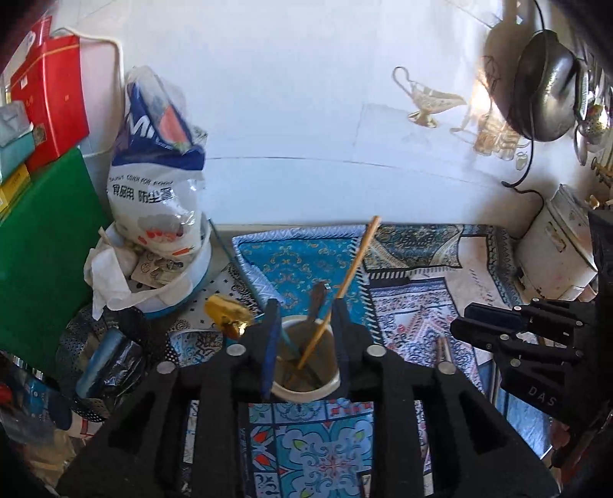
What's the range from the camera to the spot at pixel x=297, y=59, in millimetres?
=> Maybe 221mm.
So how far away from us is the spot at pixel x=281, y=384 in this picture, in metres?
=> Roughly 0.220m from the viewpoint.
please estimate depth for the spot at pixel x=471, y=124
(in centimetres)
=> It's roughly 27.9cm from the lens.
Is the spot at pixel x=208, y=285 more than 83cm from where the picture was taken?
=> no
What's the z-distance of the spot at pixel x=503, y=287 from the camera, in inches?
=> About 16.4in from the camera.
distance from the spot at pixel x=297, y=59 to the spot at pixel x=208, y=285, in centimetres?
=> Around 34.9cm, point to point.
